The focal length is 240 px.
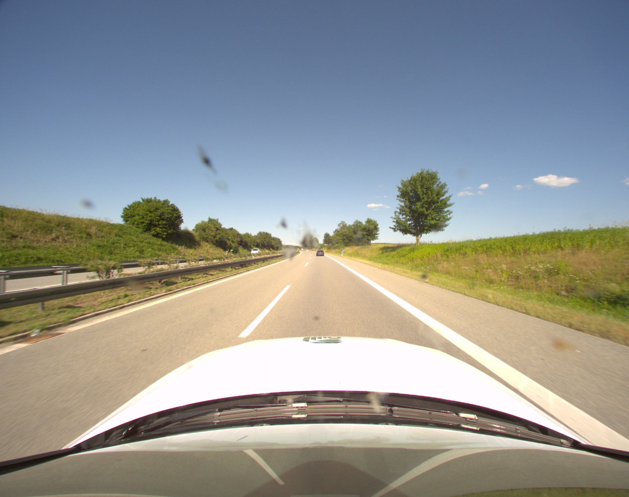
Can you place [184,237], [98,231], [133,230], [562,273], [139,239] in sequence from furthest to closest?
1. [184,237]
2. [133,230]
3. [139,239]
4. [98,231]
5. [562,273]

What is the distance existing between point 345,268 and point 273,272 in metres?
5.94

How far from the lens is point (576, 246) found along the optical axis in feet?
36.0

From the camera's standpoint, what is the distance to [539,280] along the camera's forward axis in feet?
31.6

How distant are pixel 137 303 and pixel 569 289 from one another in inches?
569

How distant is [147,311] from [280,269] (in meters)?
12.9

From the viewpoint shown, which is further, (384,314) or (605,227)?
(605,227)

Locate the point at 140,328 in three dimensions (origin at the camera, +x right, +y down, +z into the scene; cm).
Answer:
(-365, 164, 480)

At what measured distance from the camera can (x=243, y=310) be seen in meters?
6.16

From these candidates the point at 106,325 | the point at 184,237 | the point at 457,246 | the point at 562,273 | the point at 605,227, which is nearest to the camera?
the point at 106,325

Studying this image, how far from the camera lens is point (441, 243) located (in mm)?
24851

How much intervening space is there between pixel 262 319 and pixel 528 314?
5.92 metres

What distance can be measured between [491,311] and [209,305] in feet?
23.9

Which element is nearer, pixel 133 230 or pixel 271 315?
pixel 271 315

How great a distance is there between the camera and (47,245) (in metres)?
21.3

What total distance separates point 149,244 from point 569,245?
43175mm

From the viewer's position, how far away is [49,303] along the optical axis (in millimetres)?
5919

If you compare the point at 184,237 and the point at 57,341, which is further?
the point at 184,237

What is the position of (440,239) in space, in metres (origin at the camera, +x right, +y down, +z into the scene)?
(13.58, -0.83, 26.33)

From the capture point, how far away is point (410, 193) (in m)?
30.5

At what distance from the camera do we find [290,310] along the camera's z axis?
19.9ft

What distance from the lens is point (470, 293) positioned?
7.60 metres

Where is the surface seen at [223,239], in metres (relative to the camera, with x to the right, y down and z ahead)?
(-24.69, -1.87, 60.80)
